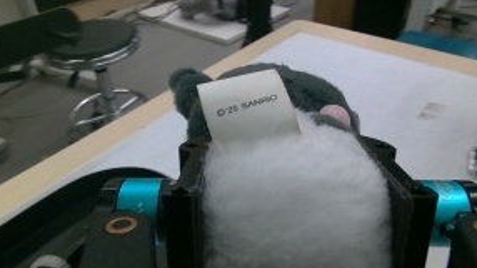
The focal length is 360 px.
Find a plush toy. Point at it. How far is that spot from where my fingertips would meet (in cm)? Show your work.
Where the fingertips would meet: pixel (279, 169), depth ≈ 11.4 cm
Plush toy: pixel (296, 197), depth ≈ 7.4 cm
Forward = object depth − fingertip depth = 7.4 − 11.4 = -4.0 cm
Right of the fingertips ≈ 0.0 cm
Down from the fingertips ≈ 0.3 cm
Straight-line distance = √(forward² + right² + down²) = √((-4.0)² + 0.0² + 0.3²) = 4.0 cm
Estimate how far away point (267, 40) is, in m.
0.732
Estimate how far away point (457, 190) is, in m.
0.083
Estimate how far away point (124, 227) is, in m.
0.070
